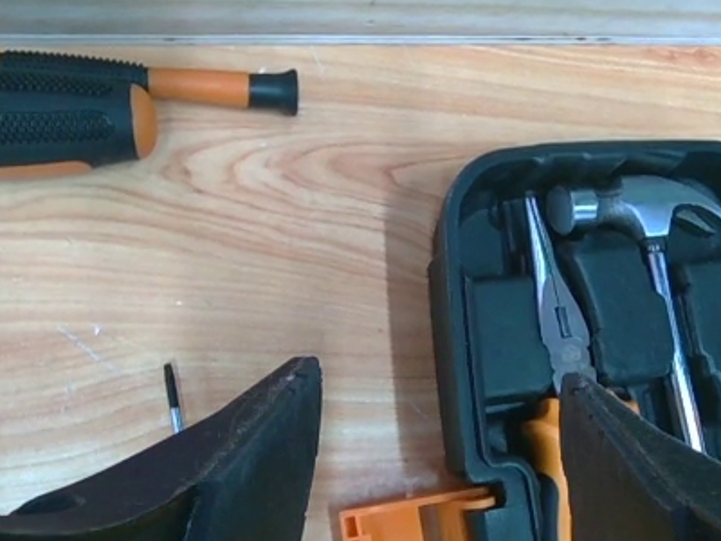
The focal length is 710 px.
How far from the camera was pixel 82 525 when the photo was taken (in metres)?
0.066

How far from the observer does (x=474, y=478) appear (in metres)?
0.203

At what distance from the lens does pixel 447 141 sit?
268mm

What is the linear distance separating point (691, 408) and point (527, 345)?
0.070 meters

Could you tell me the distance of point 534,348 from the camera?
22.6 centimetres

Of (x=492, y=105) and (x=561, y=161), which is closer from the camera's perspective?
(x=561, y=161)

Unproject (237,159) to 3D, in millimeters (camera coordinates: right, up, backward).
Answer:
(-41, 38, -248)

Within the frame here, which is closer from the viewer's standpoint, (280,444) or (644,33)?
(280,444)

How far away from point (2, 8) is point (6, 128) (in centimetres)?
4.2

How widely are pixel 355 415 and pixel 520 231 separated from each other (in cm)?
8.6

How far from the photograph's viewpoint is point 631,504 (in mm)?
87

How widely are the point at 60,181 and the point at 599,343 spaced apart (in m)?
0.182

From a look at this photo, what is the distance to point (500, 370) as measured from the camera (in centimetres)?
22.0

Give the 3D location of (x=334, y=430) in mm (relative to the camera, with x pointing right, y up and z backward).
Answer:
(-8, -52, -232)

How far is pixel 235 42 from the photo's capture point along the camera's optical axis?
0.840ft

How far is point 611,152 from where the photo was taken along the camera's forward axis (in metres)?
0.241

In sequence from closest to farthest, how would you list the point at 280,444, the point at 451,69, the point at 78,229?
1. the point at 280,444
2. the point at 78,229
3. the point at 451,69

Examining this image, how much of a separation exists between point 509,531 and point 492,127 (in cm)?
15.2

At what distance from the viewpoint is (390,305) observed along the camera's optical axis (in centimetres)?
24.7

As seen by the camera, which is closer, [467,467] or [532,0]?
[467,467]

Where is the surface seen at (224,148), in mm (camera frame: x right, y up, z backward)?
(-45, 41, -248)

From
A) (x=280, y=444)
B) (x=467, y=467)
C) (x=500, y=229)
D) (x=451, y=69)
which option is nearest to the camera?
(x=280, y=444)

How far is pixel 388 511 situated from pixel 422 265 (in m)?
0.085
